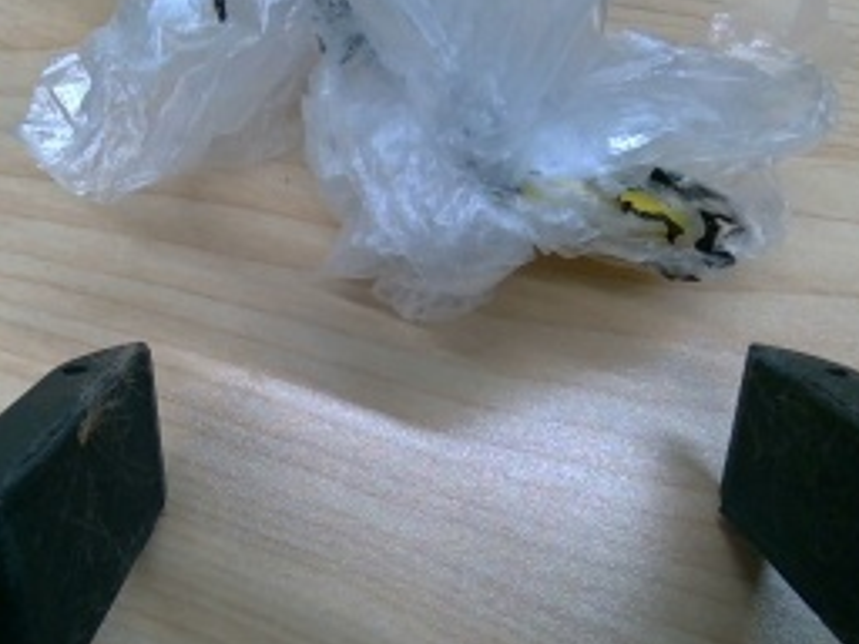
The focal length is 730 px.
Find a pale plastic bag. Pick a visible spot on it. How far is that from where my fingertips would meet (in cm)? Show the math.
Where the fingertips would meet: pixel (442, 404), depth ≈ 11.2 cm
Pale plastic bag: pixel (521, 135), depth ≈ 9.2 cm
Forward = object depth - fingertip depth = 9.2 - 11.2 = -2.0 cm
Right of the fingertips ≈ 0.9 cm
Down from the fingertips ≈ -3.5 cm
Total distance = √(forward² + right² + down²) = √((-2.0)² + 0.9² + (-3.5)²) = 4.1 cm
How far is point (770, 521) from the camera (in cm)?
8.1
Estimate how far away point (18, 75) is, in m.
0.138
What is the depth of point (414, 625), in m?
0.093
